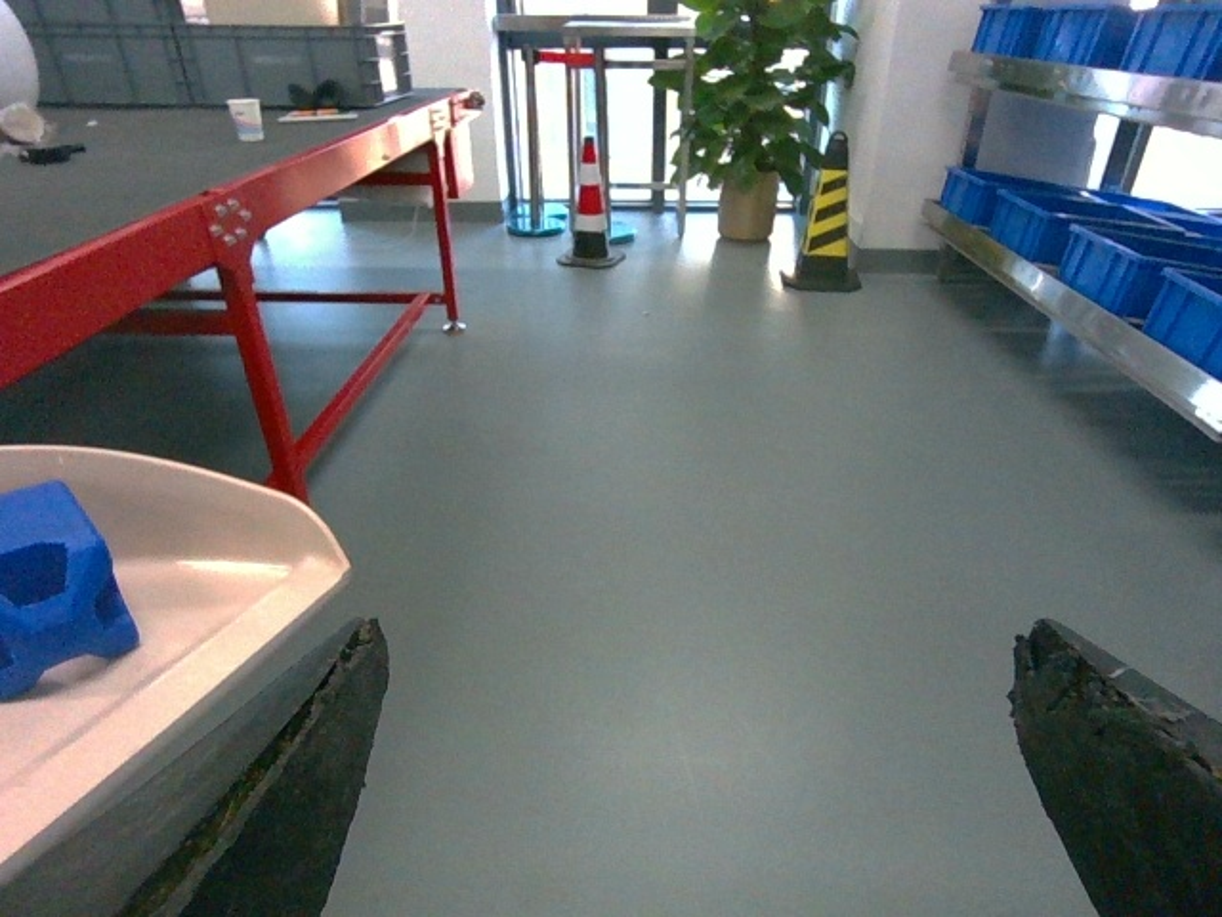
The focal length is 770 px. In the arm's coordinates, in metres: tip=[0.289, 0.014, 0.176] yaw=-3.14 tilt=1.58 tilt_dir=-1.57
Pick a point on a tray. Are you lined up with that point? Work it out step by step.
Tray: at (210, 574)
Going straight down, the gripper lands: below the picture
Offset right in the picture: about -0.177 m
Offset up in the picture: about 0.164 m
Picture right, in the arm's axes = (cos(yaw), sin(yaw)) = (cos(-3.14), sin(-3.14)) = (-1.000, -0.002)
Picture up, in the arm's axes = (-sin(yaw), cos(yaw)) = (0.002, -1.000)
Move = offset right * picture right + offset up * picture up = -0.177 * (-1.000, -0.002) + 0.164 * (0.002, -1.000) = (0.177, -0.164) m
New position = tip + move = (0.289, 0.014) + (0.177, -0.164) = (0.466, -0.150) m
Distance to move = sqrt(0.177^2 + (-0.164)^2) = 0.241 m
Lined up (within 0.02 m)? 0.241 >= 0.02, so no
